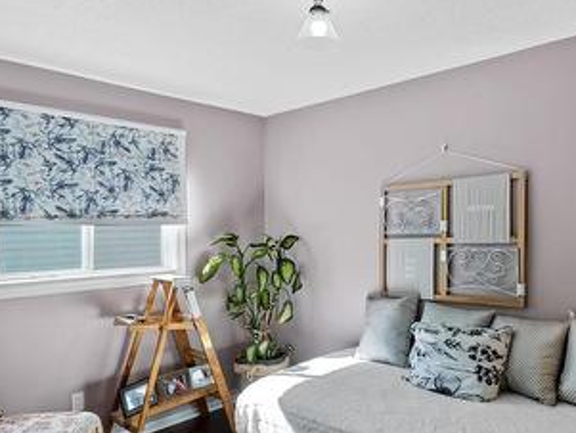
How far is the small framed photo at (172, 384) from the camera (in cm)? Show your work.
Edge pixels: (155, 390), (188, 382)
Real span ≈ 23.3 cm
Span in pixels = √((188 - 155)² + (390 - 382)²) = 34 px
Focal length ≈ 460 px
Distance = focal length · real span / span in pixels = 460 · 23.3 / 34 = 315.2 cm
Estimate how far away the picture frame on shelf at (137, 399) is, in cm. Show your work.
Edge pixels: (122, 411), (155, 392)
Real span ≈ 24.3 cm
Span in pixels = √((155 - 122)² + (411 - 392)²) = 38 px
Distance = focal length · real span / span in pixels = 460 · 24.3 / 38 = 294.2 cm
